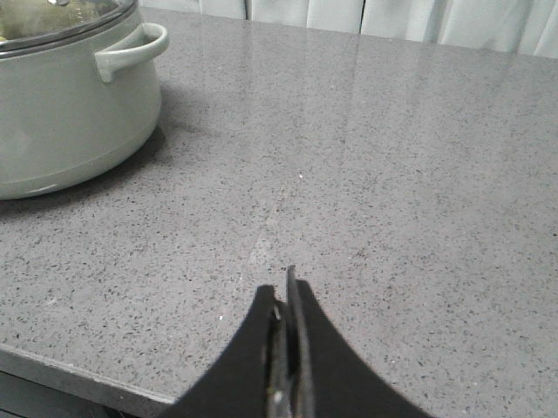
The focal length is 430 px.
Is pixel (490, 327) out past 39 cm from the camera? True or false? false
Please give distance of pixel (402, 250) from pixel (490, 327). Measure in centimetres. 8.3 cm
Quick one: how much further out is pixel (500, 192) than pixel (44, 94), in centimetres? 8.9 cm
